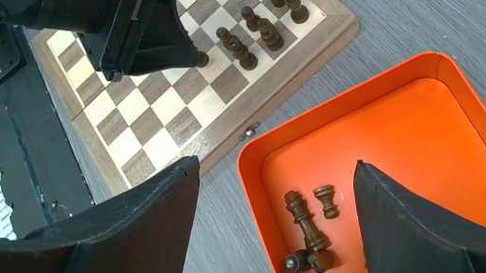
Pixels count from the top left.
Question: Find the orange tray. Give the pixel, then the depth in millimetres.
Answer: [472, 142], 300 mm

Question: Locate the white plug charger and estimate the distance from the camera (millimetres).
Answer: I can't find the white plug charger in this picture.

